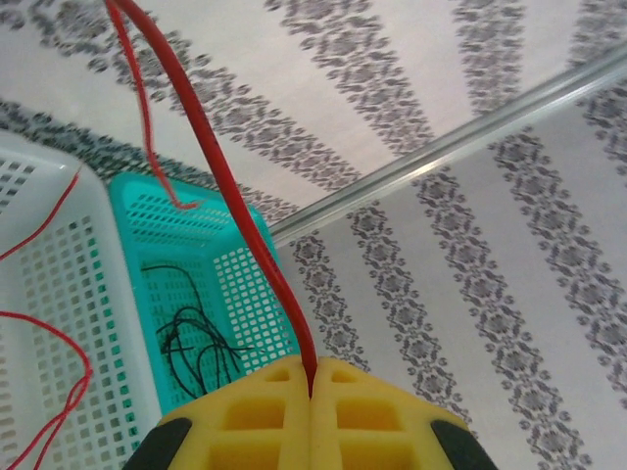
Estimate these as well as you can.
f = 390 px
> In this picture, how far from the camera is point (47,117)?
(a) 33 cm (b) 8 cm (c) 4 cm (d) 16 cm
a
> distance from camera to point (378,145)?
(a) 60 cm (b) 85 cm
a
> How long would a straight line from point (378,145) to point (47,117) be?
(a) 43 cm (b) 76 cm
a
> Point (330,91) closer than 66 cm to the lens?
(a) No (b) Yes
b
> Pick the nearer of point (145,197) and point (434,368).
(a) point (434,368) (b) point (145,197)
b
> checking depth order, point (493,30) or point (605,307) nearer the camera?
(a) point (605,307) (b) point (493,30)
b
